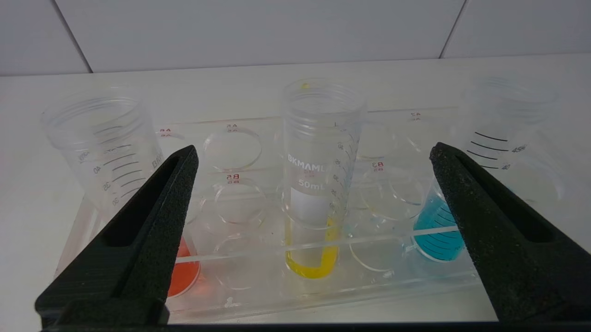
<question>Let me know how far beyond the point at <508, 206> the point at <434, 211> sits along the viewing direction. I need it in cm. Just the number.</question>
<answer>8.2</answer>
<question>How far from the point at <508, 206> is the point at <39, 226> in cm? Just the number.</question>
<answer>26.4</answer>
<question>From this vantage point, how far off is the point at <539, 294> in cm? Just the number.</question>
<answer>6.4</answer>
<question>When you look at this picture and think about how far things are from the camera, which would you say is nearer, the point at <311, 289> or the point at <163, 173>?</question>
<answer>point at <163, 173></answer>
